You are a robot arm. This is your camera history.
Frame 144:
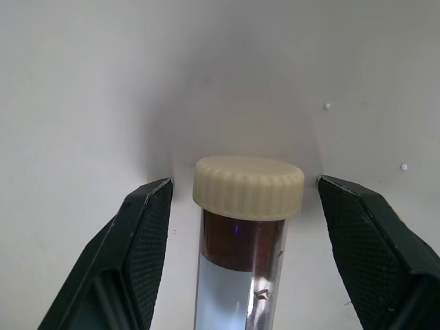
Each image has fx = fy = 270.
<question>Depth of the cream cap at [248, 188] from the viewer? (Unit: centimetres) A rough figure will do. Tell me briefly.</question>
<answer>Estimated at 7 centimetres.</answer>
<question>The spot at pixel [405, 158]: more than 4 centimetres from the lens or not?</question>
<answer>Yes</answer>
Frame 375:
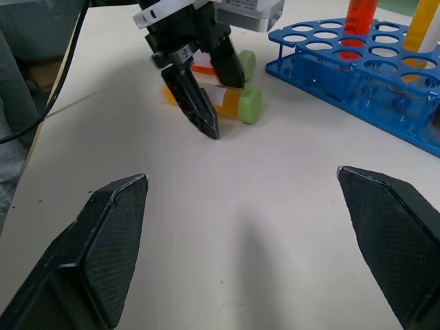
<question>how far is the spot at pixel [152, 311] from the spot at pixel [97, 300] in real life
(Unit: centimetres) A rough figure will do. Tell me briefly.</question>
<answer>About 8 centimetres apart.</answer>
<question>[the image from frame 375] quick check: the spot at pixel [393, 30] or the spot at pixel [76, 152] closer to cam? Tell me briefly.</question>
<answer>The spot at pixel [76, 152].</answer>
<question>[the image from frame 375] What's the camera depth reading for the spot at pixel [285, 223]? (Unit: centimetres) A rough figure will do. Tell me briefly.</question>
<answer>Close to 17 centimetres.</answer>
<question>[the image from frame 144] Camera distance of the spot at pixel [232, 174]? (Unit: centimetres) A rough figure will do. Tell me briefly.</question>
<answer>8 centimetres, roughly.</answer>
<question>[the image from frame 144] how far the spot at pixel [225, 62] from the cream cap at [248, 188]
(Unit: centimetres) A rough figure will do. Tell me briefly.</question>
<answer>About 4 centimetres apart.</answer>
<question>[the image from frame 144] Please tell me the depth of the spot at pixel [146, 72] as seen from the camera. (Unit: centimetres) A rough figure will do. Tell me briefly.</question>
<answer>Looks like 9 centimetres.</answer>
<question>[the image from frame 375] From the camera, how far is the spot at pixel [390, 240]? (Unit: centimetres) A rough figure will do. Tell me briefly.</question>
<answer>Looks like 7 centimetres.</answer>
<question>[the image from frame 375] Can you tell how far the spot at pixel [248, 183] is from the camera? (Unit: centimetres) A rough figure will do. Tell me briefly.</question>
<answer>The spot at pixel [248, 183] sits about 20 centimetres away.</answer>
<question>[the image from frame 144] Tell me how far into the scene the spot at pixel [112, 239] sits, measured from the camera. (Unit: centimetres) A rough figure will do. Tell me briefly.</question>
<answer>6 centimetres.</answer>
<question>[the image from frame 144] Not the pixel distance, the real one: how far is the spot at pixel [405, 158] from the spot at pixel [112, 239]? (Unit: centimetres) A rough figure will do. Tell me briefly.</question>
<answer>Best guess: 10 centimetres.</answer>
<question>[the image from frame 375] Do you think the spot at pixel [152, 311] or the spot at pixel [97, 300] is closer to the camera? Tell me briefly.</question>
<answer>It's the spot at pixel [97, 300].</answer>
